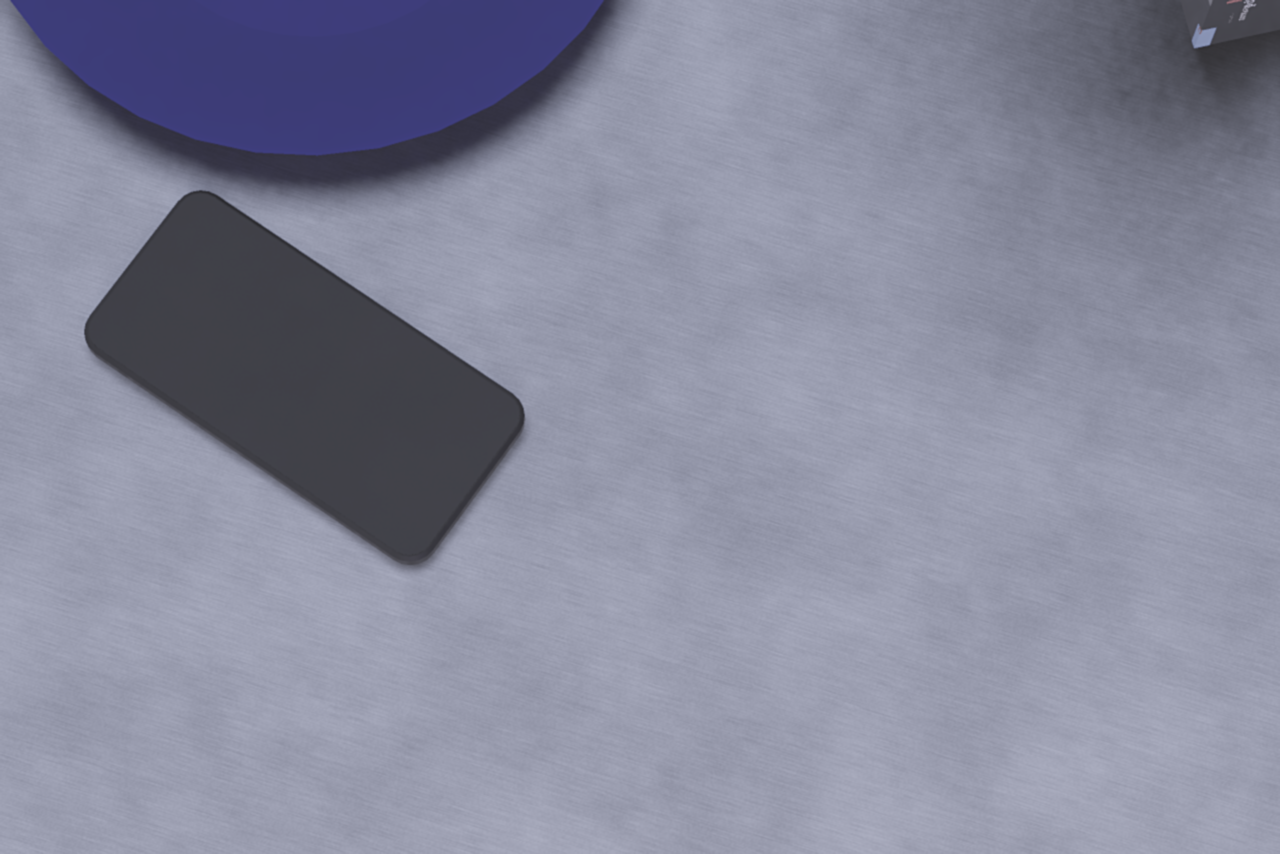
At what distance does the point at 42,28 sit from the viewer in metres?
1.423

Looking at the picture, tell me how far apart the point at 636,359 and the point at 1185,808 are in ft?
0.835

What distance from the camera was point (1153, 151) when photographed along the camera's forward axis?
143.8 cm

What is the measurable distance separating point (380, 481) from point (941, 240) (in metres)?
0.225

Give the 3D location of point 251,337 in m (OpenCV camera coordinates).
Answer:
(-0.141, -0.032, 1.408)

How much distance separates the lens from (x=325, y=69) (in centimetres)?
143.6

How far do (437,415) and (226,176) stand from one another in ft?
0.405

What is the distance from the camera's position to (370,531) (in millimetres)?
1388

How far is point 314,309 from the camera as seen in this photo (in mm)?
1411

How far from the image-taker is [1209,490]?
55.22 inches

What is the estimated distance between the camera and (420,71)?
143.1cm

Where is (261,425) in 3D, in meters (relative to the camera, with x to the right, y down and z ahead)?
(-0.136, -0.001, 1.398)

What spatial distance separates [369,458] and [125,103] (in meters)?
0.159

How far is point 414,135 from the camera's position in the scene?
1.412 m

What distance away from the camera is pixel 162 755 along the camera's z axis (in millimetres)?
1373

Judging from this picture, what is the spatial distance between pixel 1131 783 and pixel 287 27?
417 mm

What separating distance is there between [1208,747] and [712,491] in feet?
0.652

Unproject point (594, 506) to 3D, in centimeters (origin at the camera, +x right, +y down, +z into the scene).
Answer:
(-1.6, 2.9, 139.9)
